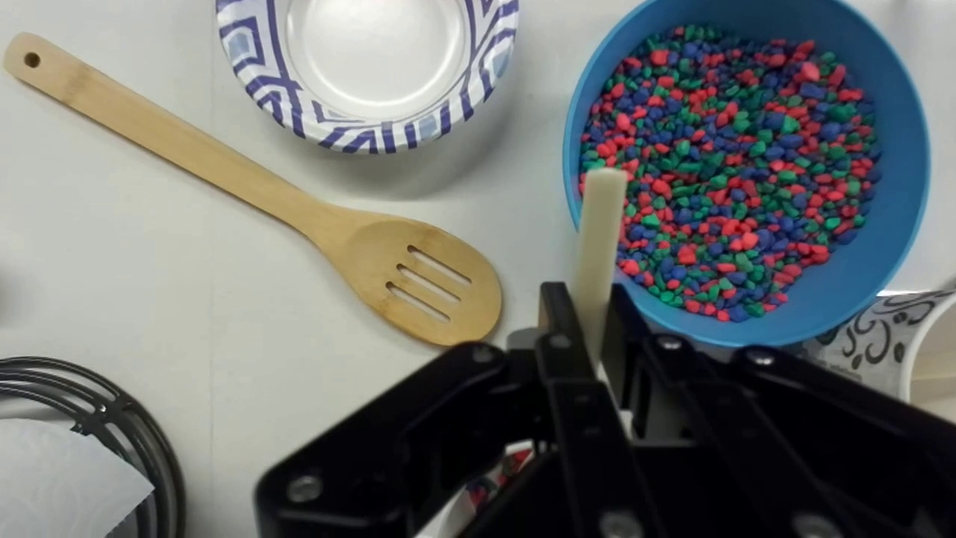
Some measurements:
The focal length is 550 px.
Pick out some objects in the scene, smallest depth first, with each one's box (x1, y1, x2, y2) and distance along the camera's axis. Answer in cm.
1. white paper napkin: [0, 418, 153, 538], 23.1 cm
2. blue bowl: [563, 0, 930, 347], 27.2 cm
3. black wire trivet: [0, 356, 186, 538], 28.2 cm
4. patterned paper bowl: [216, 0, 518, 154], 30.4 cm
5. wooden slotted spatula: [4, 33, 502, 345], 30.8 cm

